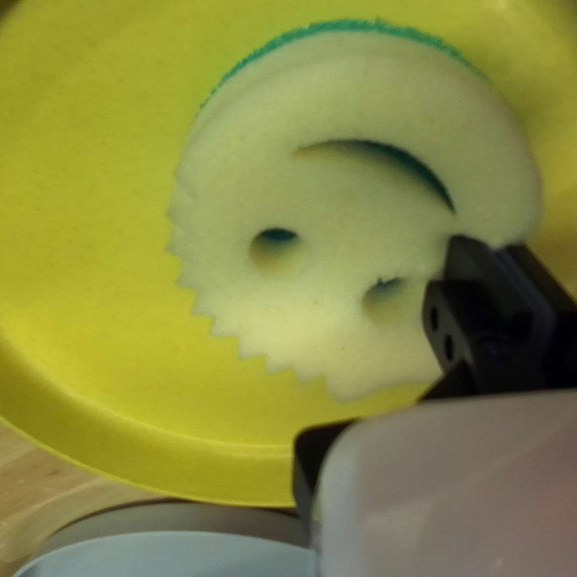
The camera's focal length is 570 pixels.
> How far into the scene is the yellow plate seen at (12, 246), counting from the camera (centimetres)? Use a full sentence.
The yellow plate seen at (12, 246) is at a depth of 20.1 cm.
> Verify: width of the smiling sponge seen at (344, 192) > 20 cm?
no
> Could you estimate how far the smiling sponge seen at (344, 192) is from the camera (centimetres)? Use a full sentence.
In camera coordinates, the smiling sponge seen at (344, 192) has a depth of 14.4 cm.
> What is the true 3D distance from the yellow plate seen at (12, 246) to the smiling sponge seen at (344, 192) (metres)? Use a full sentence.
The vector from the yellow plate seen at (12, 246) to the smiling sponge seen at (344, 192) has a length of 0.123 m.
